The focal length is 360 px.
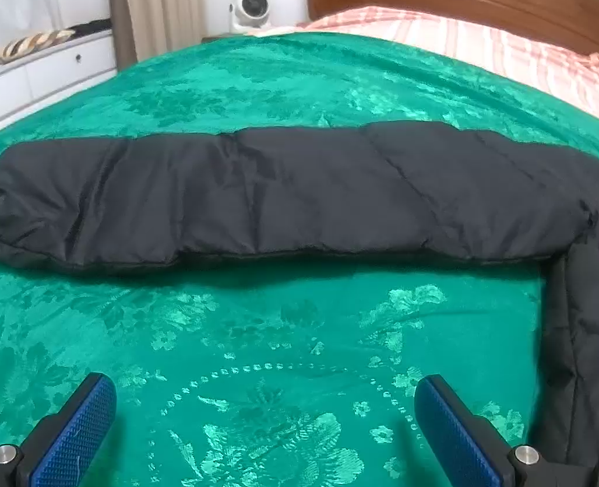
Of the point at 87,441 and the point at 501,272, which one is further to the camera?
the point at 501,272

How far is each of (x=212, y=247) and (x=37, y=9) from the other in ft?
7.151

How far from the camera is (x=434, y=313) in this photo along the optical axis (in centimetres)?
16.3

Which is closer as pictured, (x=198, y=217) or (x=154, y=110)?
(x=198, y=217)

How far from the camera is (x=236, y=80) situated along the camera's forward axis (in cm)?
46.8

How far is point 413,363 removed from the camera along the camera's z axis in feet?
0.472

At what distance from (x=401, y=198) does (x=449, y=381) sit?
10.4 cm

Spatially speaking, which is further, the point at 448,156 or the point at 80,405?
the point at 448,156

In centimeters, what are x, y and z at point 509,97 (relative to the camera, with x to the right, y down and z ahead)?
(40.4, -28.2, 57.1)

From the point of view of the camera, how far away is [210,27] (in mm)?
2068

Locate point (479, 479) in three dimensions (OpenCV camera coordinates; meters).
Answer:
(0.044, 0.052, 0.064)

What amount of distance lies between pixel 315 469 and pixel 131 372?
0.084 meters

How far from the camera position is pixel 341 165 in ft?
0.743

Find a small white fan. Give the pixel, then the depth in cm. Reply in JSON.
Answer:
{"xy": [250, 9], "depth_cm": 179.4}

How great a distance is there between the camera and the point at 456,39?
1.187m

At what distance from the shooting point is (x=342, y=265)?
0.184 meters

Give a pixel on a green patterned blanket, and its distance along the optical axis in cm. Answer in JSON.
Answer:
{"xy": [266, 442], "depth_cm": 11.8}

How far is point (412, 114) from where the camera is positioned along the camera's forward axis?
0.399m

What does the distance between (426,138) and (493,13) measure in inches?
66.83
